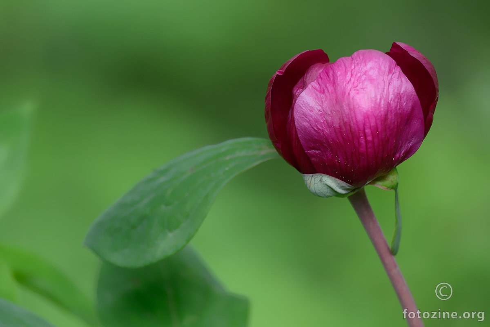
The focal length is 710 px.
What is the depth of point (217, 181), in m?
0.28
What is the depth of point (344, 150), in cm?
24.9
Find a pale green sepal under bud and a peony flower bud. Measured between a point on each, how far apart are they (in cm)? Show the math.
Pale green sepal under bud: pixel (391, 185), depth ~ 25.5 cm
Peony flower bud: pixel (350, 115), depth ~ 24.7 cm
Offset in the image plane ~ 2.9 cm
Depth offset = 25.5 - 24.7 = 0.8 cm
Distance = sqrt(offset in the image plane**2 + depth offset**2) = sqrt(2.9**2 + 0.8**2) = 3.0 cm
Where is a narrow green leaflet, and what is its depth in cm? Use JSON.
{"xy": [171, 202], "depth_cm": 27.6}
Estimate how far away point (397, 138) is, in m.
0.25
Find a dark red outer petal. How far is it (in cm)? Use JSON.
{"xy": [283, 108], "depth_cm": 27.2}
